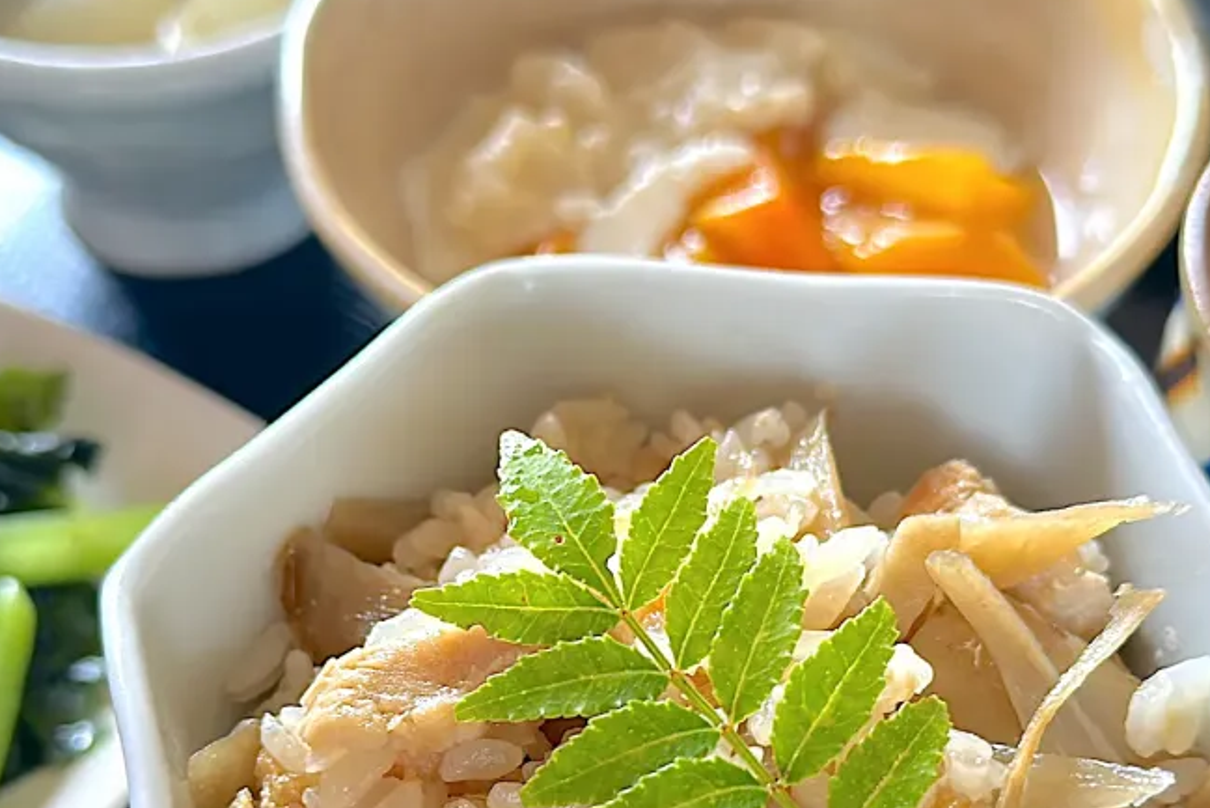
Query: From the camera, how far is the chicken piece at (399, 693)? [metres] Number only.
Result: 0.260
